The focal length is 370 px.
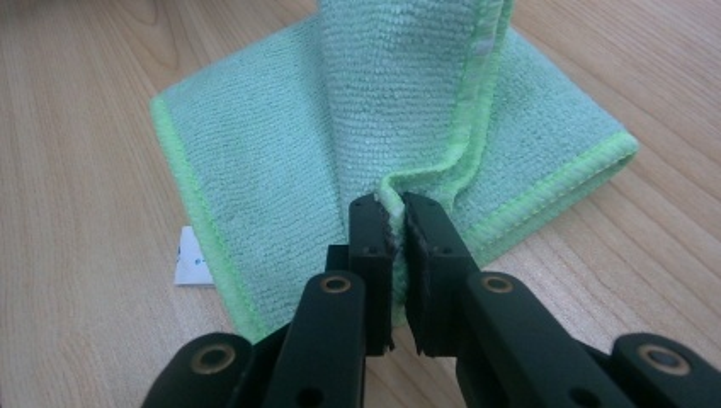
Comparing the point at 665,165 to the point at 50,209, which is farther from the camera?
the point at 50,209

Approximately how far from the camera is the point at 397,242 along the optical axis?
90 mm

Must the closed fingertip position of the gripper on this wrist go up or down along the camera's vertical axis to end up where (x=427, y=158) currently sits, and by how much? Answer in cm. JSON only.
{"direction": "up", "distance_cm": 1.9}

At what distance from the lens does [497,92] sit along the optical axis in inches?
4.55

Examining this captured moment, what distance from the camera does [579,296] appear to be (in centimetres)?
10.6

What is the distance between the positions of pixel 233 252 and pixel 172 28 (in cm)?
14.3

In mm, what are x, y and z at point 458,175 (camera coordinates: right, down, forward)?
(27, -7, 100)

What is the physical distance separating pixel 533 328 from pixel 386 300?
2.9 cm

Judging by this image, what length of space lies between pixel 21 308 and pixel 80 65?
122 mm

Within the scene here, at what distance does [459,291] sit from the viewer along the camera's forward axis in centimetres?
7.2

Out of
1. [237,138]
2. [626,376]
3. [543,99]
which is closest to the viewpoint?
[626,376]

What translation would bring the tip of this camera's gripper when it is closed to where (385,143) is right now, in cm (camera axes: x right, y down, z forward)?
(-0.2, -2.3, -1.4)

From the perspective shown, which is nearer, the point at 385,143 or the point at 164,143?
the point at 385,143

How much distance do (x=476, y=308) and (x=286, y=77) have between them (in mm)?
121

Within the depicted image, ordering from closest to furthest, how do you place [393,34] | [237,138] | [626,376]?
[626,376]
[393,34]
[237,138]

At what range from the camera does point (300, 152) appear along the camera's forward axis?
4.94 inches

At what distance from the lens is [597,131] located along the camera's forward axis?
3.83 inches

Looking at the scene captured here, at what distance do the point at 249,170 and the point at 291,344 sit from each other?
0.080 m

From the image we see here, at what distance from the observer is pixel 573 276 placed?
10.8cm

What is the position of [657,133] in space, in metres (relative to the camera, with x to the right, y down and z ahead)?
(0.100, -0.024, 0.123)

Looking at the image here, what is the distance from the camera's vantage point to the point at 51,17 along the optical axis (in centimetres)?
20.8

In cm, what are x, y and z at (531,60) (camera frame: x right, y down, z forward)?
(5.5, -4.6, 11.8)

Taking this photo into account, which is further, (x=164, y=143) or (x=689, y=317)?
(x=164, y=143)

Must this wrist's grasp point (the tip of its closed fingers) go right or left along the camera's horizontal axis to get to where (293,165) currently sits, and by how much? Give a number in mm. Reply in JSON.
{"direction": "left", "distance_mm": 31}

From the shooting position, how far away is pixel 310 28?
0.161 meters

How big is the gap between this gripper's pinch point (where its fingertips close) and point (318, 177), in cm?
2.7

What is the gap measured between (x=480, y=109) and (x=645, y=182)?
0.061m
